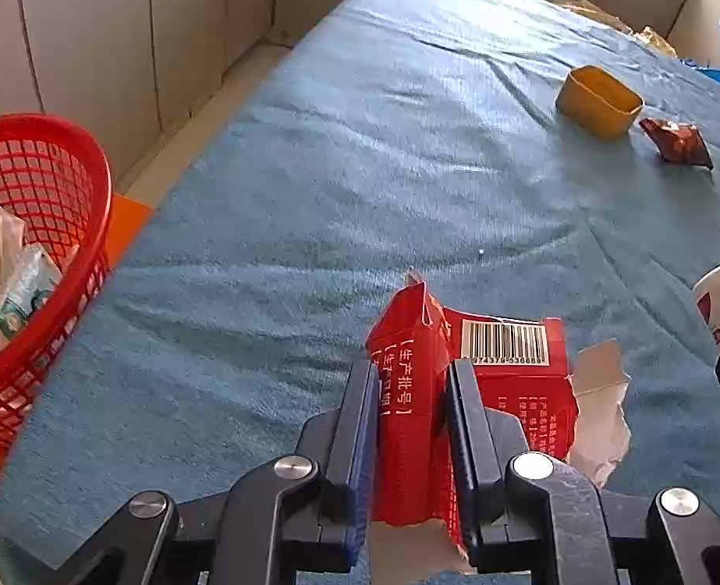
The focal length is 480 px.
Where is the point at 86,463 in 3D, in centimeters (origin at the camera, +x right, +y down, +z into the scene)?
(-10.0, 6.4, 14.6)

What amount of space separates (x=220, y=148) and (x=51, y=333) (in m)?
0.135

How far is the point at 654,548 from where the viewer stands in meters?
0.057

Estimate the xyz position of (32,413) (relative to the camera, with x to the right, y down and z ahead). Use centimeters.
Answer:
(-12.9, 4.9, 15.1)

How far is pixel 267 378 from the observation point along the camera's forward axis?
0.180 m

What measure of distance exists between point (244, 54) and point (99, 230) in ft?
5.506

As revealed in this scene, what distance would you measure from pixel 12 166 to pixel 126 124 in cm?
91.9

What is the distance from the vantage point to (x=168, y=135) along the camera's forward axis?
1.270 m

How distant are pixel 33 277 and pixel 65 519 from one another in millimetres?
160

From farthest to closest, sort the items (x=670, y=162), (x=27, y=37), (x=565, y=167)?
(x=27, y=37), (x=670, y=162), (x=565, y=167)

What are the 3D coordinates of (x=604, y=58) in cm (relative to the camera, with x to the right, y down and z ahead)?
(27.6, -26.5, 44.8)

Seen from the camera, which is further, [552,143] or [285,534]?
[552,143]

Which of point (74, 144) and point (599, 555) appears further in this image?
point (74, 144)

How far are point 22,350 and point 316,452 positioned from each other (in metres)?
0.150

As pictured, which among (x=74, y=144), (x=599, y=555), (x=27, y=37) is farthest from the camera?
(x=27, y=37)

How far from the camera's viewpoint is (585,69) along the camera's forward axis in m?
0.344

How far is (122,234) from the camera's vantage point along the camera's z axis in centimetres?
42.8

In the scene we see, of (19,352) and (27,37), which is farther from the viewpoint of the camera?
(27,37)

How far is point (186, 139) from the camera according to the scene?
1.302 metres

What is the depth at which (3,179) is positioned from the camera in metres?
0.262

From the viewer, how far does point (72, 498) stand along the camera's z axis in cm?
13.8

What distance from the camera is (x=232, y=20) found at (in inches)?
52.53

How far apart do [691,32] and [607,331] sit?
1498mm
